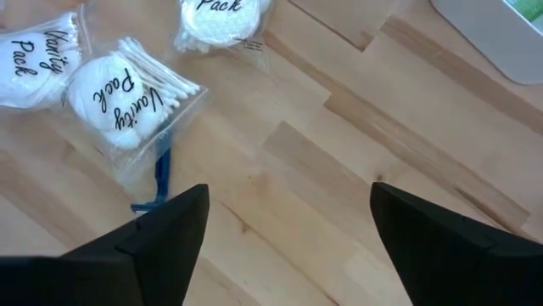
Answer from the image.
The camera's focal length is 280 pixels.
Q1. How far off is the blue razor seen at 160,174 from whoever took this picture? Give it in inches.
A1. 9.5

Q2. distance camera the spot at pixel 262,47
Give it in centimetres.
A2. 24.3

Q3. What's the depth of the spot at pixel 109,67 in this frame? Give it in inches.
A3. 8.7

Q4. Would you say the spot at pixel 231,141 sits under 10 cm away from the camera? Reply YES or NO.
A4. NO

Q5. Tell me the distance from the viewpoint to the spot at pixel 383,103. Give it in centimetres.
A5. 23.3

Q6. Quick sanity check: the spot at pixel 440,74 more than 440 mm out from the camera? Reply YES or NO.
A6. NO

